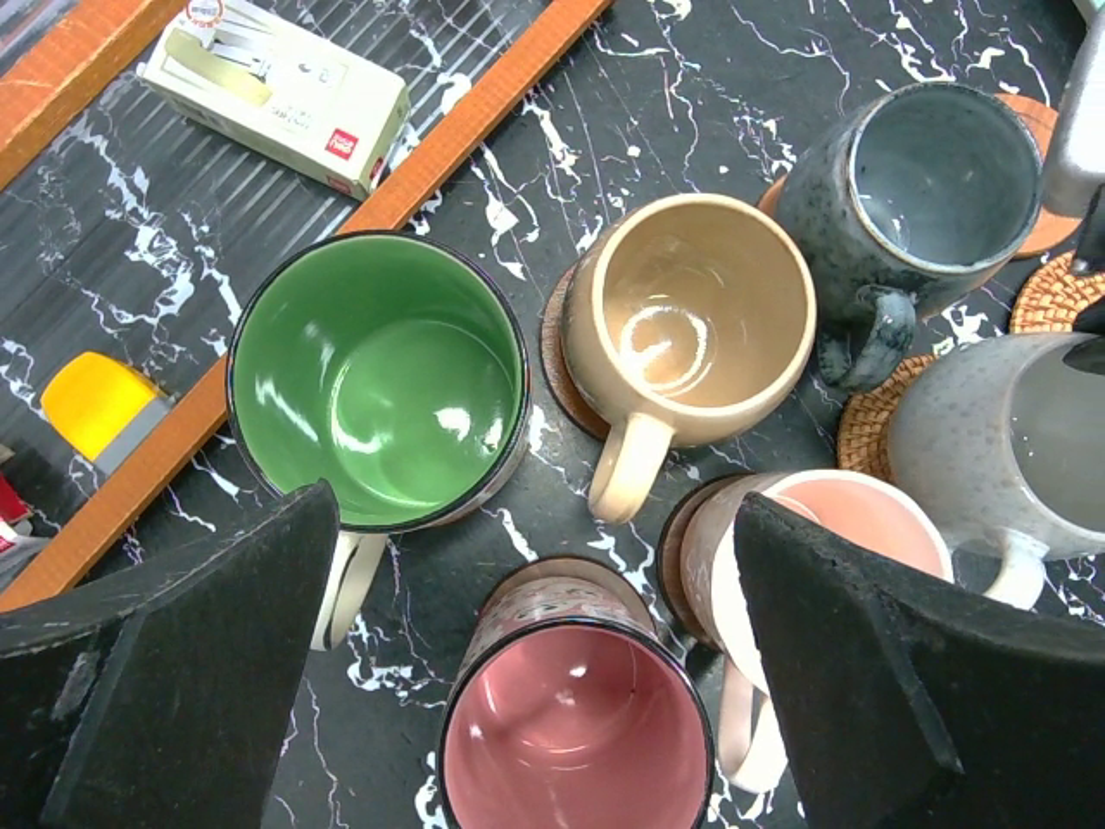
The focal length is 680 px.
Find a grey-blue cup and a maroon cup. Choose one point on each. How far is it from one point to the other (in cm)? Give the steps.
Grey-blue cup: pixel (915, 199), depth ≈ 33.0 cm
Maroon cup: pixel (577, 726), depth ≈ 31.9 cm
Offset across the image ≈ 30.3 cm
Depth offset = 33.0 - 31.9 = 1.1 cm
Total distance = √(offset across the image² + depth offset²) = √(30.3² + 1.1²) = 30.3 cm
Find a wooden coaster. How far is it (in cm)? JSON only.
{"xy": [865, 423], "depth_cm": 34.0}
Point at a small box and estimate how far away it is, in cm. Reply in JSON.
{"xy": [239, 69], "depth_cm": 31.6}
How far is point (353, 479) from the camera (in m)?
0.314
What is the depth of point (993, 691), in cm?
6.3
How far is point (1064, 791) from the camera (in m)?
0.058
